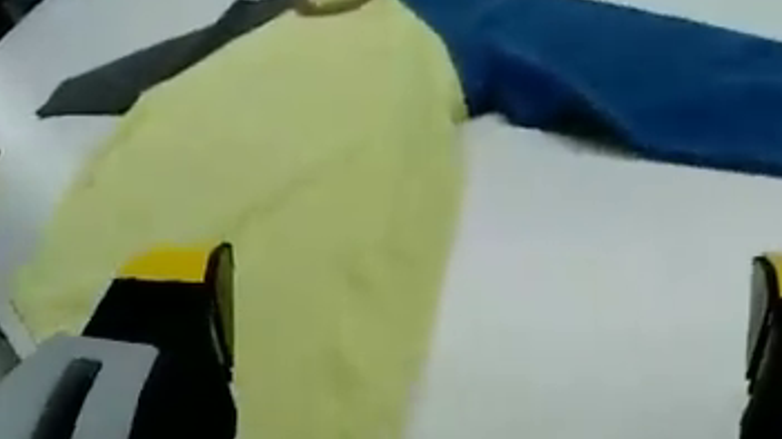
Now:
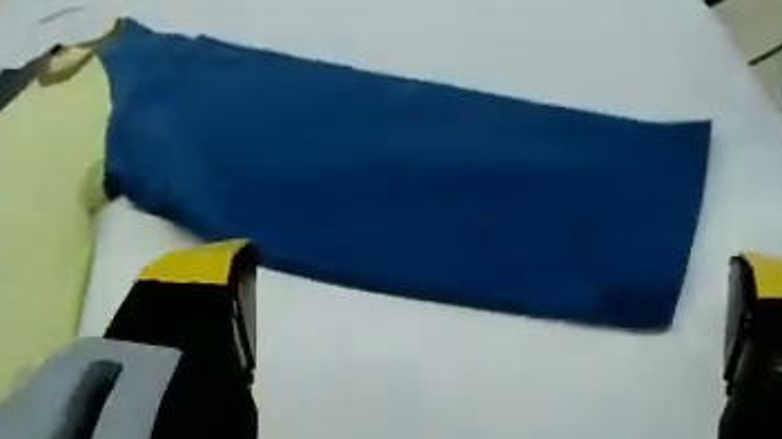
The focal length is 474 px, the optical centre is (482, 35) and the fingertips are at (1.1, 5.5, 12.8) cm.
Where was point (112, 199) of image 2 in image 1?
[477, 115]
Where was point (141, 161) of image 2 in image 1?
[512, 82]
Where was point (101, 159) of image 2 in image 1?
[454, 80]
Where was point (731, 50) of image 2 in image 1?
out of view
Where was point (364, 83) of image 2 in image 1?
[716, 34]
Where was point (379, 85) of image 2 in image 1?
[725, 37]
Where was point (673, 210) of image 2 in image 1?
out of view
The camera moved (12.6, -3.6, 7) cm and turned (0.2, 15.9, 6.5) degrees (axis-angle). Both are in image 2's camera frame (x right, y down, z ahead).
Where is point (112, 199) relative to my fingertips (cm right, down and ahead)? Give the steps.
Same point in image 1: (477, 115)
Lens distortion: too large to triangulate
Depth by eye ≈ 18.6 cm
Right of the camera ≈ -19.9 cm
Down from the camera ≈ 8.8 cm
Offset = (right, down, depth) − fingertips = (-19.9, 8.8, 18.6) − (1.1, 5.5, 12.8) = (-21.0, 3.3, 5.8) cm
Between the fingers? no
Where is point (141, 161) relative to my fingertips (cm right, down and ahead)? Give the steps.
Same point in image 1: (512, 82)
Lens distortion: too large to triangulate
Depth by eye ≈ 19.7 cm
Right of the camera ≈ -18.1 cm
Down from the camera ≈ 6.7 cm
Offset = (right, down, depth) − fingertips = (-18.1, 6.7, 19.7) − (1.1, 5.5, 12.8) = (-19.2, 1.2, 6.9) cm
Between the fingers? no
